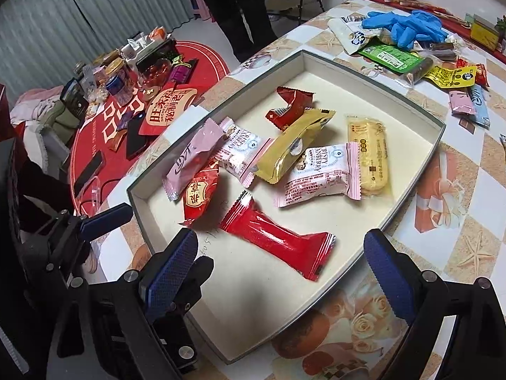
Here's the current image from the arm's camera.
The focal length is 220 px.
### Cropping slivers off the image's upper edge, which object is lost sooner, the long red snack bar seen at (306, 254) or the gold packet seen at (290, 145)? Format: JSON
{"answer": "the gold packet"}

### Which direction, left or right, is a sideways-moving arm going if it passes over the long red snack bar before the pink packet seen at (196, 153)? Format: JSON
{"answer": "left"}

### If a line-scan sensor read this frame column by column starting from the left edge, which would it capture first, the pink packet seen at (196, 153) or the pink-and-white snack packet seen at (326, 171)? Format: JSON
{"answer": "the pink packet"}

### If you slide a sheet of paper down over the printed photo from its top edge, which of the long red snack bar or the pink-and-white snack packet seen at (326, 171) gets hidden first? Format: JSON
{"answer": "the pink-and-white snack packet"}

